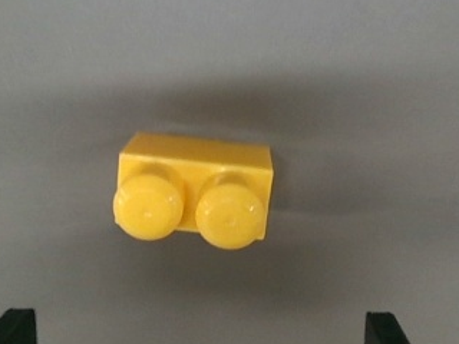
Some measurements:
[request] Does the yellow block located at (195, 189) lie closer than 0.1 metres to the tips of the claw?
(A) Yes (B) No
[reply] A
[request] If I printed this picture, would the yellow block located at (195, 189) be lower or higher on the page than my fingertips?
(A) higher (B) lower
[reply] A
